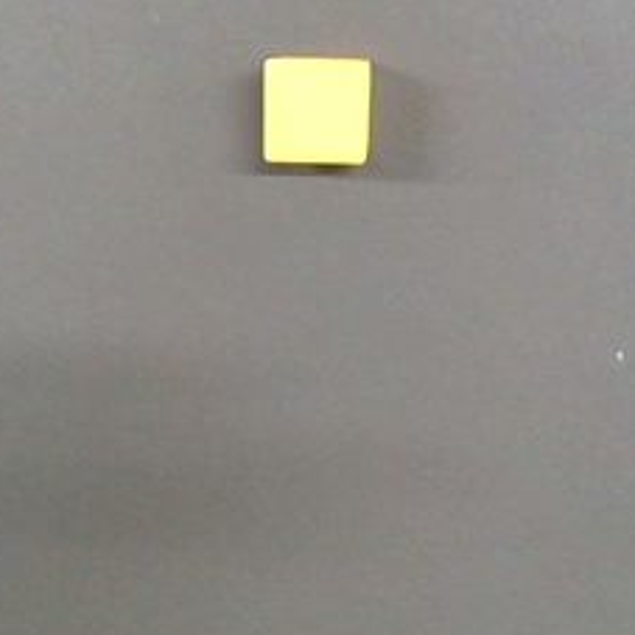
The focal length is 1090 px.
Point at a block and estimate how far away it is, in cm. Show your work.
Location: (317, 110)
Edges: (261, 111), (373, 111)
Apparent size = 373 - 261 = 112 px
Real size ≈ 5.5 cm
Depth = focal length × real size / apparent size = 1090 × 5.5 / 112 = 53.5 cm
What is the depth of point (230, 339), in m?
0.608
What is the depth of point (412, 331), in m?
0.600
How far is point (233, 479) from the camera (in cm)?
62.6
